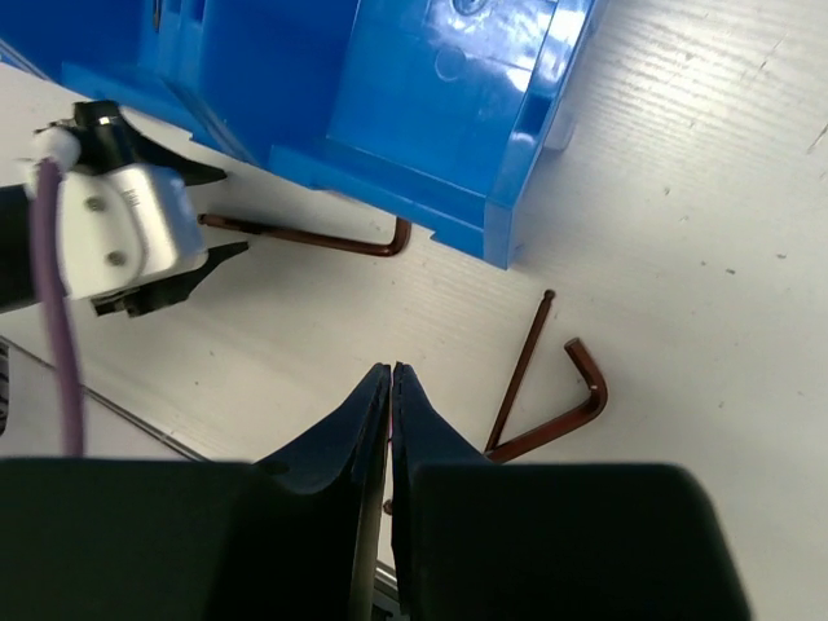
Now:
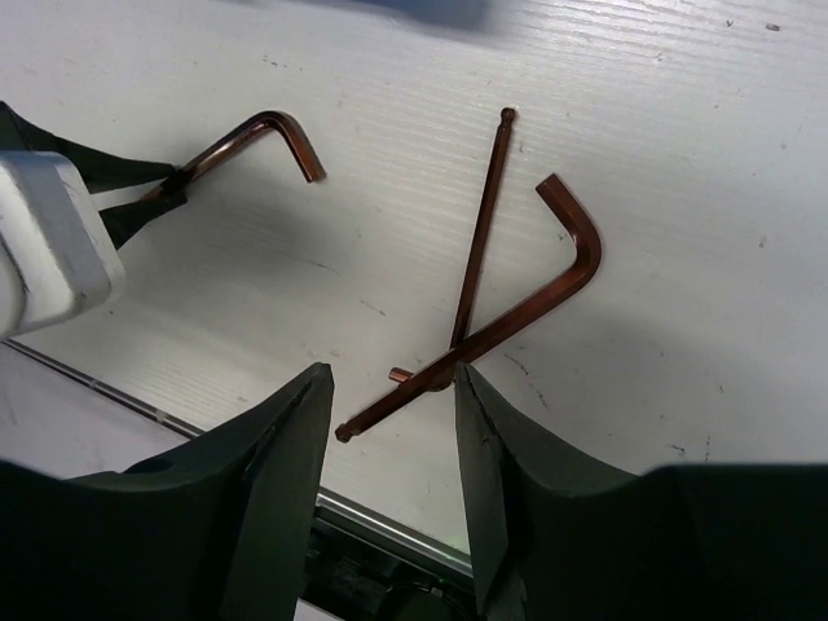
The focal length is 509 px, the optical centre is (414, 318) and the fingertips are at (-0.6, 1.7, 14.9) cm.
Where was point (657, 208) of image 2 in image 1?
[650, 372]
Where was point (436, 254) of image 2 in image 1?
[483, 381]
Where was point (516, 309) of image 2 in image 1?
[538, 430]
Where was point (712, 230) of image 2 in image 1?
[687, 392]
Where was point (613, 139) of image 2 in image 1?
[622, 321]
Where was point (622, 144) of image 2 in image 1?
[628, 326]
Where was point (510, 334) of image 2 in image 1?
[532, 448]
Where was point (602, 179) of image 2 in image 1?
[612, 346]
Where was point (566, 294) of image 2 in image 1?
[577, 424]
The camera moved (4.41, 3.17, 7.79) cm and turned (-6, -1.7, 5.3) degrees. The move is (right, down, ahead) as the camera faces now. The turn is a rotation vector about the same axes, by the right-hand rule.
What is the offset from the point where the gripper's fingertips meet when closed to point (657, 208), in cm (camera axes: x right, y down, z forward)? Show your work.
In image 1: (650, 372)
Lens distortion: small
Without the rotation = (650, 372) rotated by (6, 1.7, -5.3) degrees = (669, 296)
Parallax in y = 296 - 208 = 88 px
Pixels from centre = 296 - 318 = -22 px
Depth = (focal length * move down - pixels from centre * move ahead) / parallax = (509 * 3.17 - (-22) * 7.79) / 88 = (1613.53 - (-171.38)) / 88 = 1784.91 / 88 = 20.3 cm
Right of the camera: about 9.8 cm
Down from the camera: about -4.4 cm
From the fingertips = (right, down, depth) - fingertips = (9.8, -4.4, 20.3) - (-0.6, 1.7, 14.9) = (10.4, -6.1, 5.4) cm
Would closing now pinch that exact spot? no
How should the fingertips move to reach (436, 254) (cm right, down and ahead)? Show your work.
In image 1: (483, 381)
Lens distortion: small
Without the rotation = (483, 381) rotated by (6, 1.7, -5.3) degrees = (501, 320)
Parallax in y = 320 - 254 = 66 px
Pixels from centre = 320 - 318 = 2 px
Depth = (focal length * move down - pixels from centre * move ahead) / parallax = (509 * 3.17 - 2 * 7.79) / 66 = (1613.53 - 15.58) / 66 = 1597.95 / 66 = 24.2 cm
Right of the camera = (x - centre x) * depth / focal length = (436 - 414) * 24.2 / 509 = 1.0 cm
Down from the camera = (y - centre y) * depth / focal length = (254 - 318) * 24.2 / 509 = -3.0 cm
From the fingertips = (right, down, depth) - fingertips = (1.0, -3.0, 24.2) - (-0.6, 1.7, 14.9) = (1.6, -4.7, 9.3) cm
Would closing now pinch that exact spot? no
